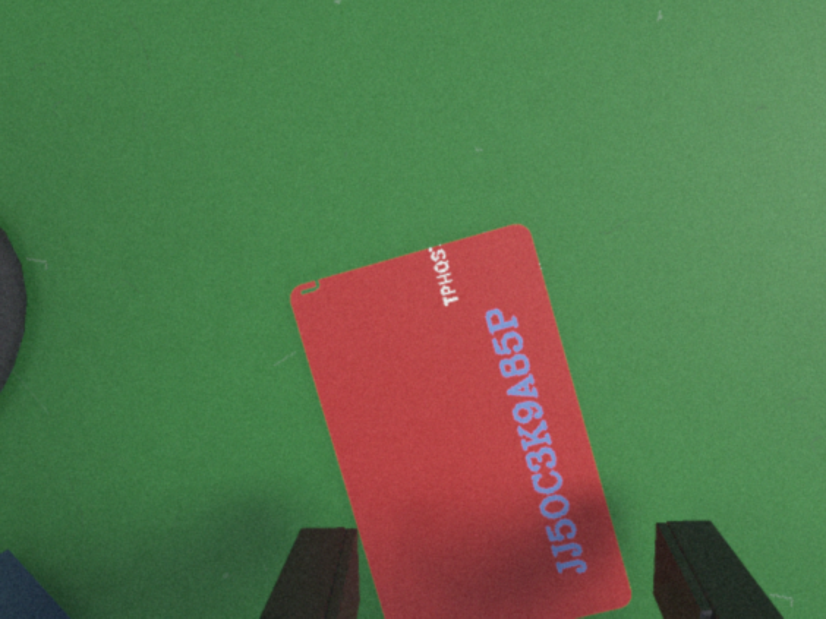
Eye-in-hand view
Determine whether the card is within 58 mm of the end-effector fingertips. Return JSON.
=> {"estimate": true}
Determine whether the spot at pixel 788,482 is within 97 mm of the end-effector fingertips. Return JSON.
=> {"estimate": true}
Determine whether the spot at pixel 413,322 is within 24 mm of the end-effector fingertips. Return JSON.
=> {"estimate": false}
